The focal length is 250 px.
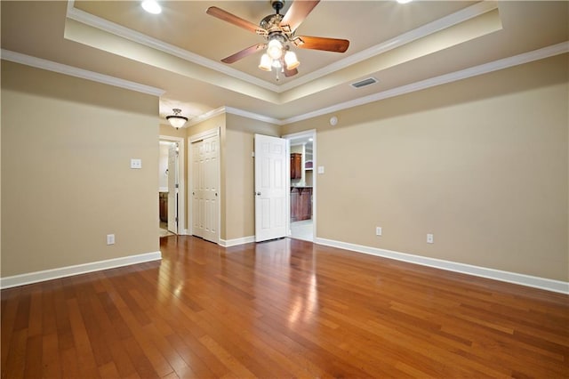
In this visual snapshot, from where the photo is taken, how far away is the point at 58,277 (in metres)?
3.00

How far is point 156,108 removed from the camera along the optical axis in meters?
3.80

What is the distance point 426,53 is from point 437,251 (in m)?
2.44

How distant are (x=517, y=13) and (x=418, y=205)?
7.32 feet

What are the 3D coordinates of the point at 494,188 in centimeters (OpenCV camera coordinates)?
(246, -2, 299)

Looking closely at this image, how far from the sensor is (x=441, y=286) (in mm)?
2799

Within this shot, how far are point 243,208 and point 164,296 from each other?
2.47 metres

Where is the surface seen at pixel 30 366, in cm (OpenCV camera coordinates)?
(-153, 107, 154)

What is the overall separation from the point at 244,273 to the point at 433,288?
2.16m

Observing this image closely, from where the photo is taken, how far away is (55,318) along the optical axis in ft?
6.90

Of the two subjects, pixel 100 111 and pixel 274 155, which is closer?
pixel 100 111

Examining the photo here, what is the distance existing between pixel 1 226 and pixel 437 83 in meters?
5.39

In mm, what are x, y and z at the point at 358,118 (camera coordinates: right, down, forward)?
(1238, -1179, 4254)

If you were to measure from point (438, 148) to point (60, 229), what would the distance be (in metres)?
4.86

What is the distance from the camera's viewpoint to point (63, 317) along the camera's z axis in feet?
6.99

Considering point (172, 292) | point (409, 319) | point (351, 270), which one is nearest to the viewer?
point (409, 319)

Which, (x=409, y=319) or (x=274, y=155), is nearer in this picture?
(x=409, y=319)

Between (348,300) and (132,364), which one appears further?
(348,300)

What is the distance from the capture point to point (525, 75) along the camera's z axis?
2809 mm

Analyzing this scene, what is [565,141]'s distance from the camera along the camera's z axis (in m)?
2.61

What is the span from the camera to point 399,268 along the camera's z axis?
340 cm

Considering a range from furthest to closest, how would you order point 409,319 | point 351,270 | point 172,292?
point 351,270, point 172,292, point 409,319

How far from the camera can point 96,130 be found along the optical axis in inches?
129
